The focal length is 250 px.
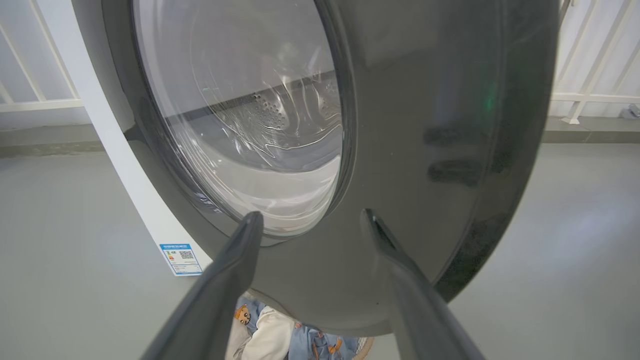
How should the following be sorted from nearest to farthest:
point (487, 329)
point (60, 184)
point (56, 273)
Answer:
point (487, 329) < point (56, 273) < point (60, 184)

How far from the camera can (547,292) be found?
0.554m

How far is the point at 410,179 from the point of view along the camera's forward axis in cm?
12.1

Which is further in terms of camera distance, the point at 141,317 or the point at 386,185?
the point at 141,317

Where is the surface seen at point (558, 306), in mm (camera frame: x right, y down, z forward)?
(532, 289, 524)

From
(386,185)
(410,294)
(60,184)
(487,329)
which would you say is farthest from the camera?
(60,184)

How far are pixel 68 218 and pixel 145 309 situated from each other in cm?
54.1

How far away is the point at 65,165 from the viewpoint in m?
1.087

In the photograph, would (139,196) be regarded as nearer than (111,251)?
Yes

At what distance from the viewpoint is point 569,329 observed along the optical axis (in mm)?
480

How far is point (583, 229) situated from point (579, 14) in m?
1.069

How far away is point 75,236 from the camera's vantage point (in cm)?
71.0

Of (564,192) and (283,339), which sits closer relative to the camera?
(283,339)

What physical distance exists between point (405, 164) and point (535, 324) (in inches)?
25.06

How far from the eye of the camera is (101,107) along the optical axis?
0.354 metres

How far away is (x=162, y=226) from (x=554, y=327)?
831 mm

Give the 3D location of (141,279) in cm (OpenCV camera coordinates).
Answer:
(-43.8, 25.2, 59.0)

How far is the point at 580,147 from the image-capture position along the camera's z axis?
118.8 cm

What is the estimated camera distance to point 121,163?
40.5 centimetres

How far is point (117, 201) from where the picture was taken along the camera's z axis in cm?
86.0

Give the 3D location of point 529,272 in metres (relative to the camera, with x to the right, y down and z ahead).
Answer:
(0.525, 0.240, 0.600)

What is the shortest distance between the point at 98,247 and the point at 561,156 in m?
1.844

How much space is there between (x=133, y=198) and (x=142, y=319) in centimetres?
27.2
